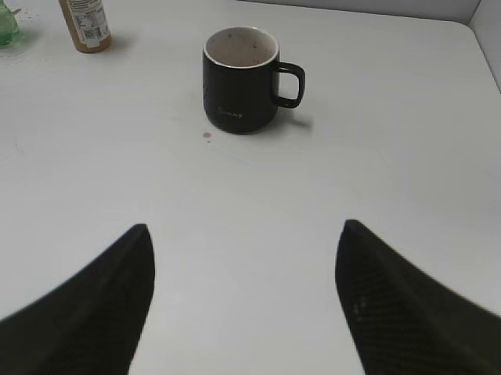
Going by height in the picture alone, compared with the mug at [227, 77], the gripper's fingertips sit lower.
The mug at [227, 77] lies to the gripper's left.
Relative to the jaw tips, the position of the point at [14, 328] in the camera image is lower.
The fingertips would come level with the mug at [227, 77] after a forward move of 292 mm.
